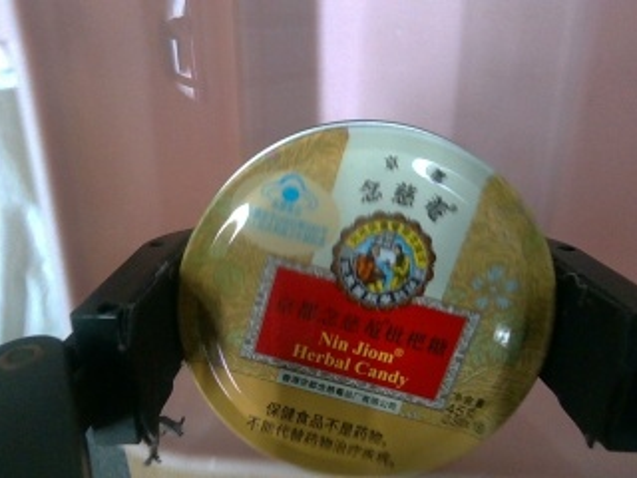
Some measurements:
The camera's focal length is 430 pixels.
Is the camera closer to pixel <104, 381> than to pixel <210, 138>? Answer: yep
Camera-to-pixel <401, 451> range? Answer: 8.3 cm
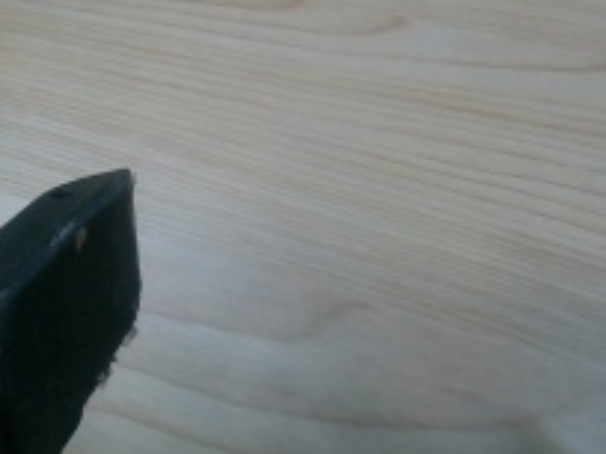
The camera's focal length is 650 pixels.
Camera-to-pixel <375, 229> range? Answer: 15.0 cm
